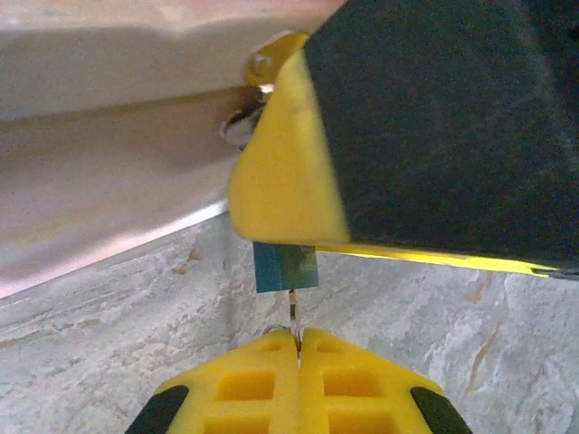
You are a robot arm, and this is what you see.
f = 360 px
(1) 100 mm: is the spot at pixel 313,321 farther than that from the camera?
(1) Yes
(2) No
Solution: 1
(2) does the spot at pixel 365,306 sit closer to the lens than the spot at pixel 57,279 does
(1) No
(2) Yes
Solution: 1
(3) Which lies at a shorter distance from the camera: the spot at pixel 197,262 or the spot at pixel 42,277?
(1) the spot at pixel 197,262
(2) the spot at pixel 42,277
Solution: 2
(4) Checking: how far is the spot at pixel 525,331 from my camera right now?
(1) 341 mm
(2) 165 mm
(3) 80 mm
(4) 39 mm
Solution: 2
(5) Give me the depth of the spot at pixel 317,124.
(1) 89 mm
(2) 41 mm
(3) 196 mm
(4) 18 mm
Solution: 2
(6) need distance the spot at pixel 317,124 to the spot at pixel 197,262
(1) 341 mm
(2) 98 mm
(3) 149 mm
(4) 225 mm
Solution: 2
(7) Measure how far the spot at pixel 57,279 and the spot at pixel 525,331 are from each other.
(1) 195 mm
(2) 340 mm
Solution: 1
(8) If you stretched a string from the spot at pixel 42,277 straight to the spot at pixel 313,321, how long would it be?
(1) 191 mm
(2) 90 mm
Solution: 2
